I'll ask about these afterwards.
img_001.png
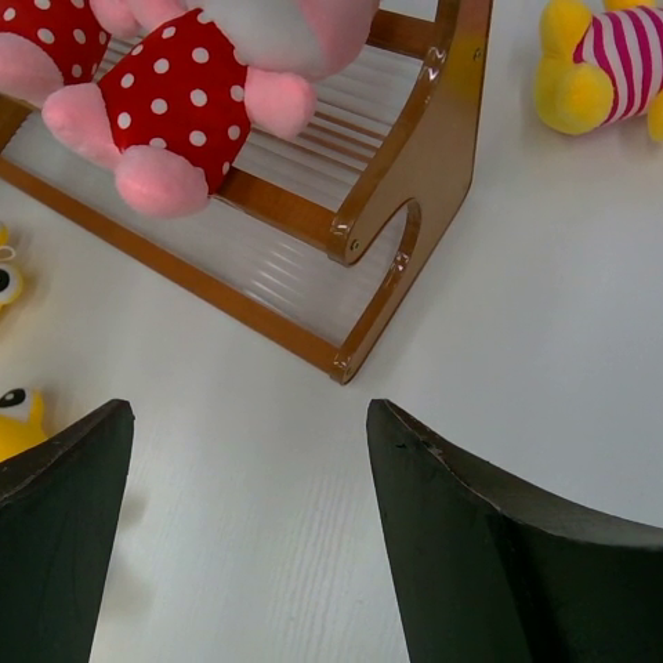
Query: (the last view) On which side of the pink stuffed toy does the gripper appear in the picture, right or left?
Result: Right.
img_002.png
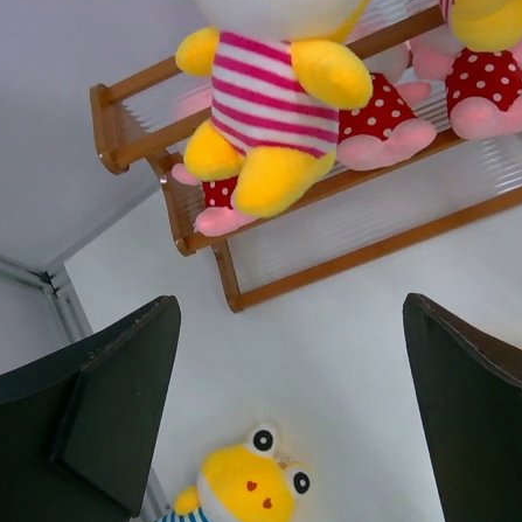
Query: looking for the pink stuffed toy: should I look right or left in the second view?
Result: Right.
